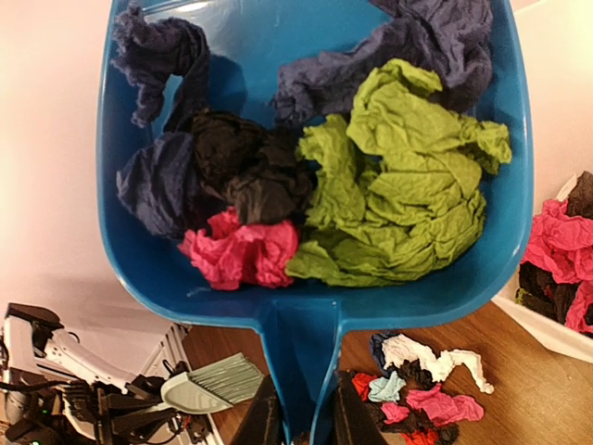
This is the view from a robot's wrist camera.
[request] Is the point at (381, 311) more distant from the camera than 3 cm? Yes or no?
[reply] Yes
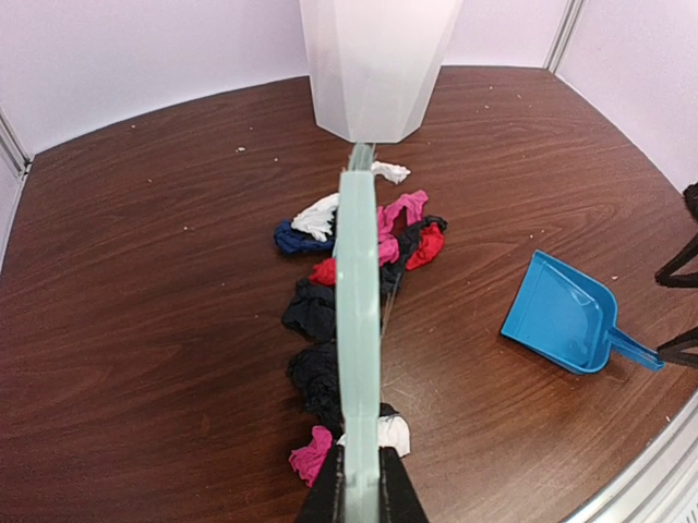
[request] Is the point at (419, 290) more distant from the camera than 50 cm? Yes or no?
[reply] No
